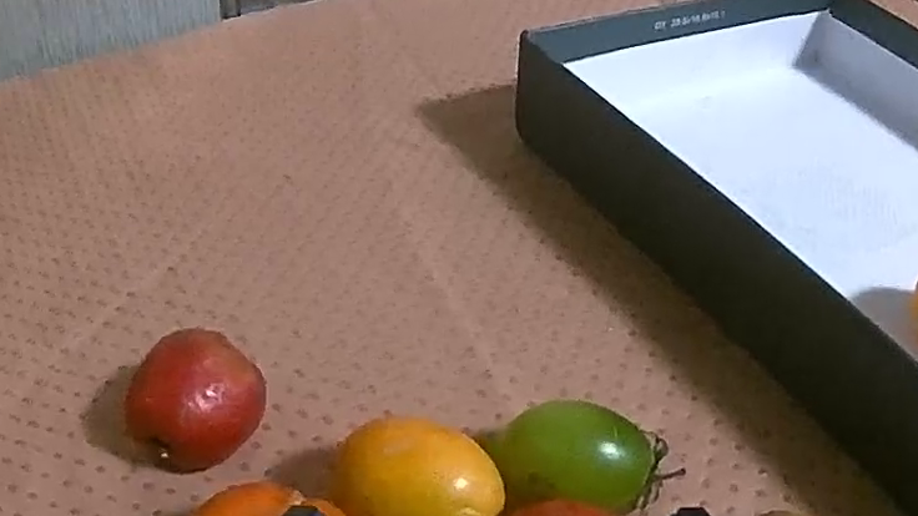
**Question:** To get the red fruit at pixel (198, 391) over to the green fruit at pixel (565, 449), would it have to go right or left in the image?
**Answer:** right

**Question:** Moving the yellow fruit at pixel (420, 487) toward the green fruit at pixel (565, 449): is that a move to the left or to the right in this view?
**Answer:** right

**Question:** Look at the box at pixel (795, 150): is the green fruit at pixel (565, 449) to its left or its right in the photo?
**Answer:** left

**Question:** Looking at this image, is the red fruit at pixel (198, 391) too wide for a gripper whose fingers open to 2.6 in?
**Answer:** No.

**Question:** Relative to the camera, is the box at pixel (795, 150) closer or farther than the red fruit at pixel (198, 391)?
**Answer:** farther

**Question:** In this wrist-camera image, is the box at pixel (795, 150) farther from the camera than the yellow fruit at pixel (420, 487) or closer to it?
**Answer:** farther

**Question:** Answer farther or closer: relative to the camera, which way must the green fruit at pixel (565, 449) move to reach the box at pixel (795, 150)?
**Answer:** farther

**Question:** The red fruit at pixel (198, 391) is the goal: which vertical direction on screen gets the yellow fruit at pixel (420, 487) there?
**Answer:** up

